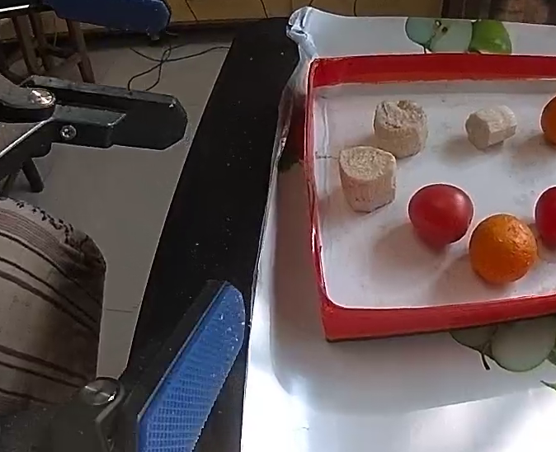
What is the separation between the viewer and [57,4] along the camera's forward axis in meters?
0.194

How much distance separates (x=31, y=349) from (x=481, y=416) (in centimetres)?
42.9

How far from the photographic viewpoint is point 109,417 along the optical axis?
8.1 centimetres

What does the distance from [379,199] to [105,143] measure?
0.170 m

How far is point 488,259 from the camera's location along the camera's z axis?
232mm

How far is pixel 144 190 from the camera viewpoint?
1456mm

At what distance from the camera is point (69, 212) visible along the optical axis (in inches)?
56.20

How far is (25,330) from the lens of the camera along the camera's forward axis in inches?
18.34

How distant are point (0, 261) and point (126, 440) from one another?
1.605 ft

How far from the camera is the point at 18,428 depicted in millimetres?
82

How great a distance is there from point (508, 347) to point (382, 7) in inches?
69.14

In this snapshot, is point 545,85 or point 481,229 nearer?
point 481,229

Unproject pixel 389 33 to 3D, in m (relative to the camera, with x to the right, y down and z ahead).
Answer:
(0.090, -0.161, 0.397)

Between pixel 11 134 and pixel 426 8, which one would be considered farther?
pixel 426 8

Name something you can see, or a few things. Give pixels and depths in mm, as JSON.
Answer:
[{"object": "red-rimmed tray", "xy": [480, 313], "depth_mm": 210}]

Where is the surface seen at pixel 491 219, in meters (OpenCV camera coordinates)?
(0.105, -0.002, 0.237)

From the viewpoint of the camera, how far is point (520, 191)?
283mm

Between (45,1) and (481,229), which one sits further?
(481,229)
